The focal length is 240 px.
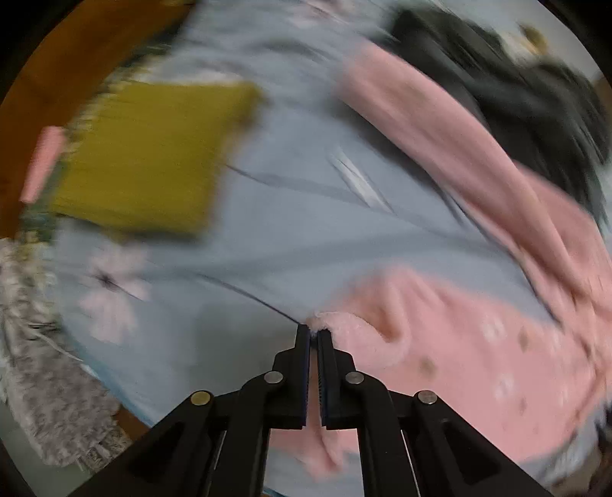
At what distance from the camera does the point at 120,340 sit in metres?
0.213

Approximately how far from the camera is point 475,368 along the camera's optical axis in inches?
7.40

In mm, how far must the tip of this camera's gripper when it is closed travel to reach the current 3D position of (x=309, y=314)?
80

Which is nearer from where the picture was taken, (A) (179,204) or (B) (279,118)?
(A) (179,204)

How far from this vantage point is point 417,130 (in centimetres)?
18.6

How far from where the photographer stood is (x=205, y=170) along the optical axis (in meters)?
0.181

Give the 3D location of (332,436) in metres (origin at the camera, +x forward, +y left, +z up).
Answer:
(0.174, -0.022, -0.159)

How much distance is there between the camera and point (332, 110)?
24.1 centimetres

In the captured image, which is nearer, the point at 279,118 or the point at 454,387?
the point at 454,387

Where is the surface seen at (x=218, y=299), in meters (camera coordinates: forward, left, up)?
(0.217, 0.089, -0.035)

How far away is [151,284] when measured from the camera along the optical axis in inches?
8.60

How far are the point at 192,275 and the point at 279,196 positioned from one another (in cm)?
12.0

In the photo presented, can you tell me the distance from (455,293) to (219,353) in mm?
245

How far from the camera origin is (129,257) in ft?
0.727

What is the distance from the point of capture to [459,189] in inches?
8.12

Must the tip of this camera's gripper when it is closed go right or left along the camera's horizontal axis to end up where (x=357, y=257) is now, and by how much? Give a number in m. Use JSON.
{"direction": "right", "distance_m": 0.046}

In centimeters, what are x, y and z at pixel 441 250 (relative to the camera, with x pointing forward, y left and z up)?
(21.3, -13.5, 1.4)

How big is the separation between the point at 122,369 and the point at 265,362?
0.208 metres

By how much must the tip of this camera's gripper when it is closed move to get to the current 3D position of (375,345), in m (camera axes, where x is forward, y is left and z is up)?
(0.045, -0.053, -0.031)

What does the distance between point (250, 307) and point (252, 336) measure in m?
0.028

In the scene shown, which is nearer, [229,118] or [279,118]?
[229,118]

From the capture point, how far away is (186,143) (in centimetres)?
18.2

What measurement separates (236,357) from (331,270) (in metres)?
0.126

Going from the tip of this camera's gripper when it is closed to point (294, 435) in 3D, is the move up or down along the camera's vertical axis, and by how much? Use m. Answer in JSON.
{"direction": "down", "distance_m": 0.129}

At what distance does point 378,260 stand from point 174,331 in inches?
8.71
